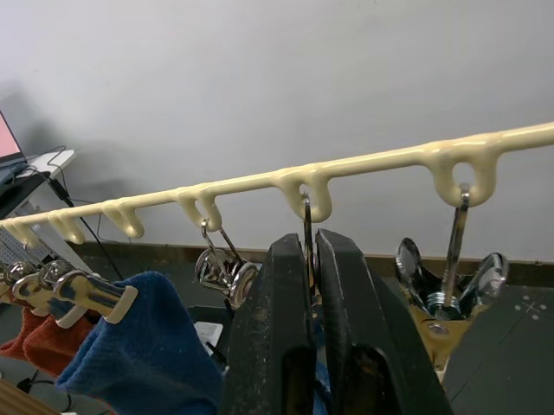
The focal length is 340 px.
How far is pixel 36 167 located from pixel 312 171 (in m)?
1.135

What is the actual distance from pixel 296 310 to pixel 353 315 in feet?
0.036

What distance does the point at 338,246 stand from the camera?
0.287 ft

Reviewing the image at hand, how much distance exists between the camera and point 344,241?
0.092 metres

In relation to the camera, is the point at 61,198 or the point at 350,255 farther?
the point at 61,198

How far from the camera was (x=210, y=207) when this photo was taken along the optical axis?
0.142 metres

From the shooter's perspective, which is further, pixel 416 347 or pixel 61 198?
pixel 61 198

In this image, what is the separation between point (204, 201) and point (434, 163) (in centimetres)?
8.7

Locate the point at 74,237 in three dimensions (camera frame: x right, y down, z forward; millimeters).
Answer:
(-105, 16, 173)

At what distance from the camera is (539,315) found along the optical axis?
0.914 m

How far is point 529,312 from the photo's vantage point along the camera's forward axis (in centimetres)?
92.5

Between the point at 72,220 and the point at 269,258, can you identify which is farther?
the point at 72,220

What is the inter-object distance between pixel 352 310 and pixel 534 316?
3.696ft

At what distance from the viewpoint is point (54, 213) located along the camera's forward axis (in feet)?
0.564

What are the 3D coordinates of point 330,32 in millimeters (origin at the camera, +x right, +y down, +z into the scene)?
(115, -375, 722)

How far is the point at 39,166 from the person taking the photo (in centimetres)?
98.8

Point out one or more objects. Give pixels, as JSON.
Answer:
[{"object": "hanger bar", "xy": [251, 179]}]

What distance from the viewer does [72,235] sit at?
0.173 metres
